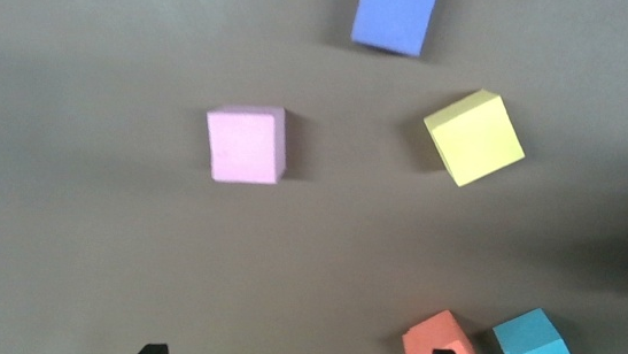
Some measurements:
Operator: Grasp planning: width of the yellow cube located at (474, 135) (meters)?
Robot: 0.064 m
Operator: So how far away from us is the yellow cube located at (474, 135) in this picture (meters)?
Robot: 0.390 m
